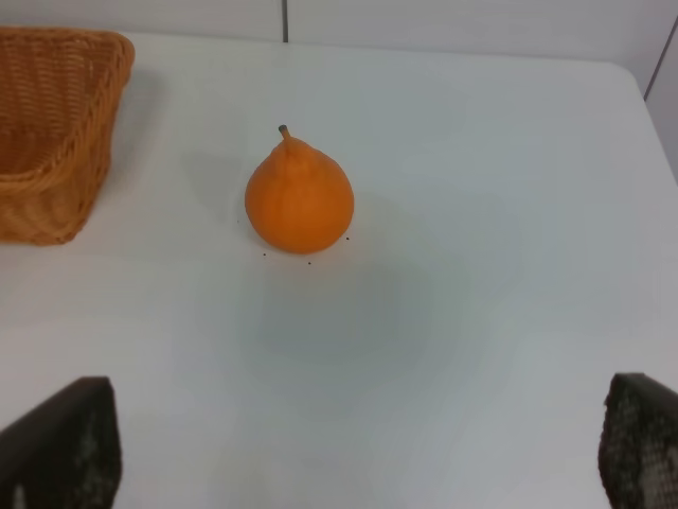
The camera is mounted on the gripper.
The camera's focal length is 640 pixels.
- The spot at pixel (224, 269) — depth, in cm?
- 48.8 cm
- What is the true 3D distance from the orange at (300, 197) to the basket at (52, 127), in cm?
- 26.6 cm
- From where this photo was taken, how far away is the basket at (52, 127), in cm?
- 57.5 cm
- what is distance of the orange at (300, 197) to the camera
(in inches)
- 17.9 in
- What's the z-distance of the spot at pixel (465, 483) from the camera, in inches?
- 15.2 in
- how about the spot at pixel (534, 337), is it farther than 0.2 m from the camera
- Yes
